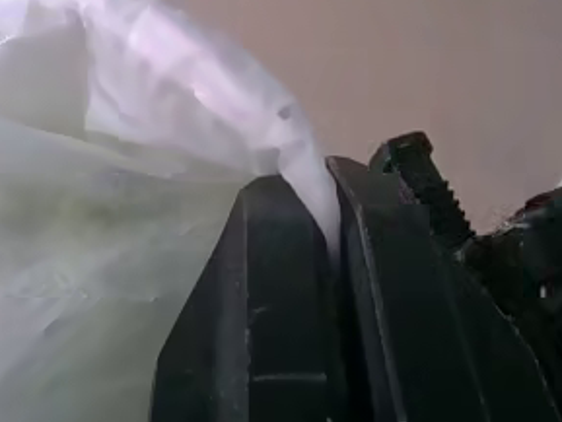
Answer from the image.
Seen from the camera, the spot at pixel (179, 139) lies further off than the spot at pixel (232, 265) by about 0.8 inches.
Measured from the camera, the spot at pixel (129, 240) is 3.9 inches away.
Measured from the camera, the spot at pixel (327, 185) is 3.2 inches away.
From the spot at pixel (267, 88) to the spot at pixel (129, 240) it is 1.1 inches.
